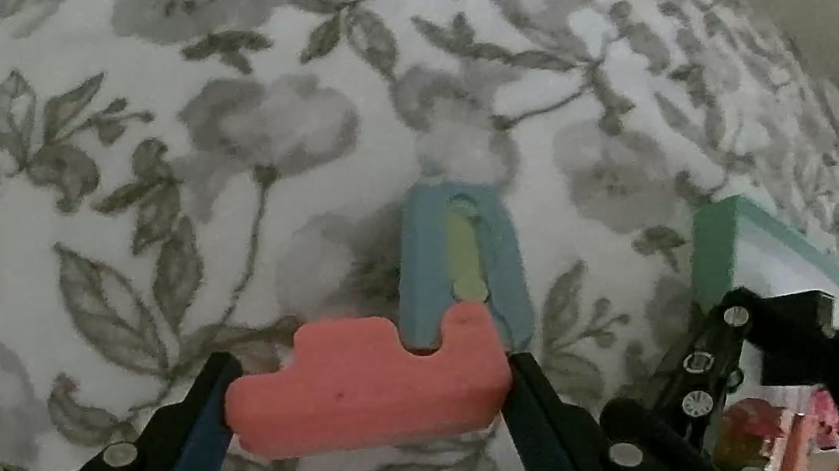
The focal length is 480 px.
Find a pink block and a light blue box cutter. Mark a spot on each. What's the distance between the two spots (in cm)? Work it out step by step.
Pink block: at (350, 389), depth ≈ 10.4 cm
Light blue box cutter: at (457, 246), depth ≈ 14.1 cm
Offset across the image ≈ 4.4 cm
Depth offset = 14.1 - 10.4 = 3.7 cm
Total distance = sqrt(offset across the image^2 + depth offset^2) = sqrt(4.4^2 + 3.7^2) = 5.7 cm
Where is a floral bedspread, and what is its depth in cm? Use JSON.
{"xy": [104, 91], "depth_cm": 16.3}
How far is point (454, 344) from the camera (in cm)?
11.4
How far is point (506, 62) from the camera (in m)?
0.20
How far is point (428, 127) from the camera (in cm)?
18.6
